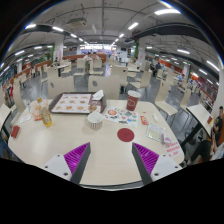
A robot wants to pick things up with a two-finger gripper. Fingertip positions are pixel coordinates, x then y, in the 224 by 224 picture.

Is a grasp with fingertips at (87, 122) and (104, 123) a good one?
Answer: Yes

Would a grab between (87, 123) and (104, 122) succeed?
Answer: Yes

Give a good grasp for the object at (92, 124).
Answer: [[87, 121], [104, 121]]

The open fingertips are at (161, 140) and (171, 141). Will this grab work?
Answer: Yes

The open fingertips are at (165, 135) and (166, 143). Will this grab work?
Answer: No

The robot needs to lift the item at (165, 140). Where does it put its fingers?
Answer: [[160, 136], [171, 142]]

